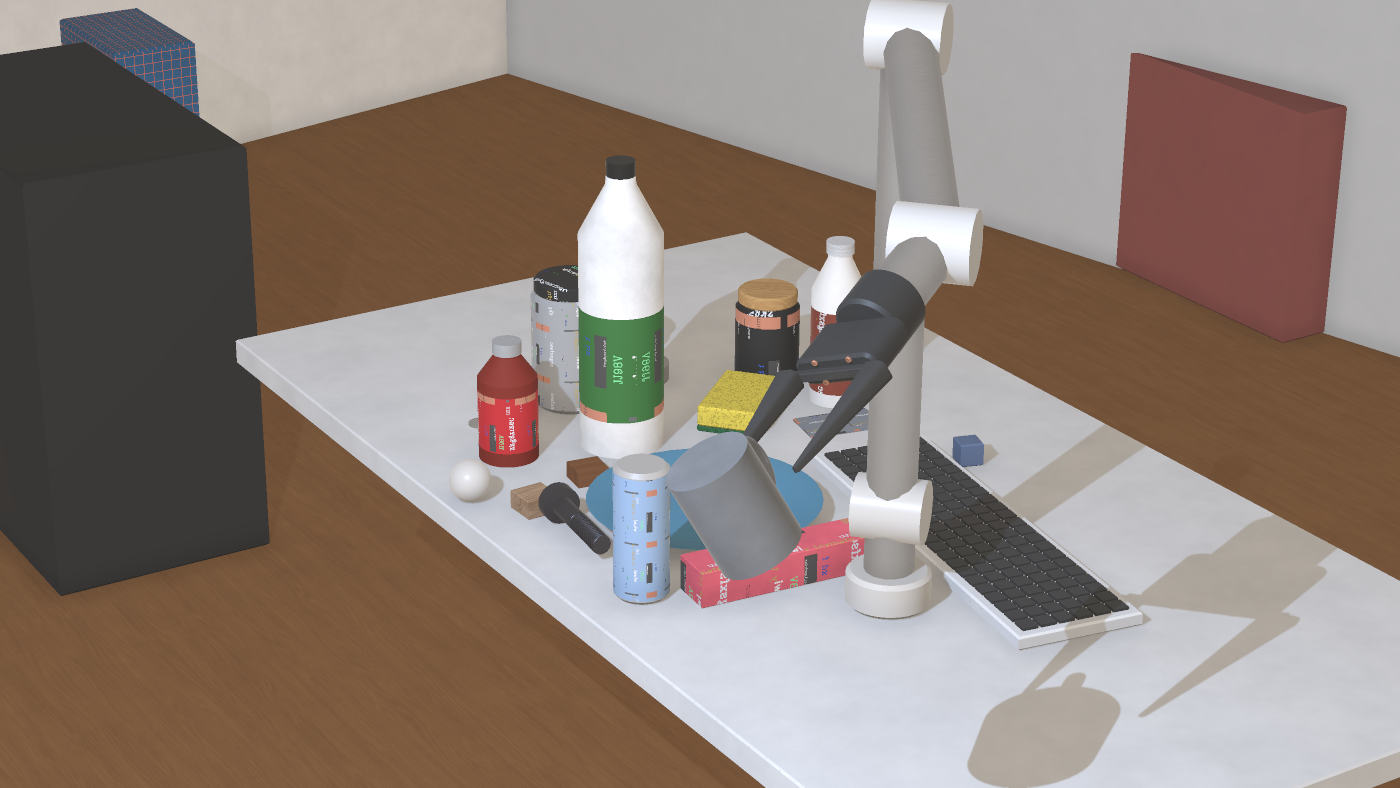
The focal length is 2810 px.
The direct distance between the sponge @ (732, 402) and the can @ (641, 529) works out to 0.4 meters.
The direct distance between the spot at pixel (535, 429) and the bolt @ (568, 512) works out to 0.2 meters.
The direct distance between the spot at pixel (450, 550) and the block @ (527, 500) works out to 1.8 meters.
